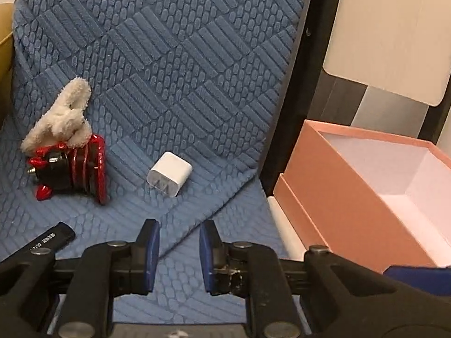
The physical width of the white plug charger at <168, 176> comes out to 0.04 meters.
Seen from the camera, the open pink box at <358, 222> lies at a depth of 0.33 meters.
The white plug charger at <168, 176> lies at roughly 0.43 meters from the camera.
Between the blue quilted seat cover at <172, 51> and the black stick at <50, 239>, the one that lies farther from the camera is the blue quilted seat cover.
